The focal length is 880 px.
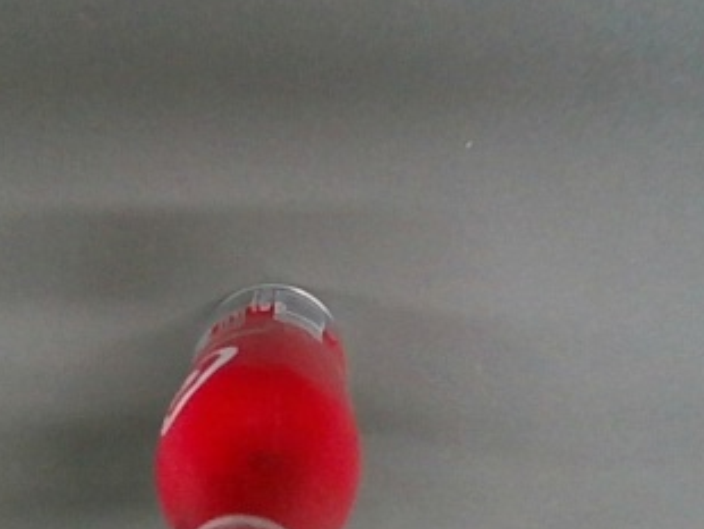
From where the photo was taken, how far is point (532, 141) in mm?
315

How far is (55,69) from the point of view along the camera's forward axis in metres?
0.298

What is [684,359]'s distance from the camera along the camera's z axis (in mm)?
332

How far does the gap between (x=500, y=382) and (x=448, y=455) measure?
0.034 m

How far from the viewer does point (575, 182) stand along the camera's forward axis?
1.044 feet

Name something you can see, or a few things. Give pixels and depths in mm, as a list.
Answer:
- coke bottle [253, 489]: 181 mm

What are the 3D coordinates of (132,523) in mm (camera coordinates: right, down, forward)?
(-84, 100, 327)

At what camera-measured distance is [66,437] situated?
12.58 inches

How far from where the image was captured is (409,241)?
31.7 cm

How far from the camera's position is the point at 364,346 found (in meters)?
0.322

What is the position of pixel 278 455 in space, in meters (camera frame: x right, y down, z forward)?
(-0.016, 0.042, 0.190)

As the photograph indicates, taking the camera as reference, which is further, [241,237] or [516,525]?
[516,525]

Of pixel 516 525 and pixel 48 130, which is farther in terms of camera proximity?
pixel 516 525

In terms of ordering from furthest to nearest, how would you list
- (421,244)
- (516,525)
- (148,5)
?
(516,525) > (421,244) > (148,5)

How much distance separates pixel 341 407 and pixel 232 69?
0.462 feet

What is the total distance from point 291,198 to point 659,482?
17.4 centimetres

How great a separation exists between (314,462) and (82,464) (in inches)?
6.34

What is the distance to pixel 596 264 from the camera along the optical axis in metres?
0.324
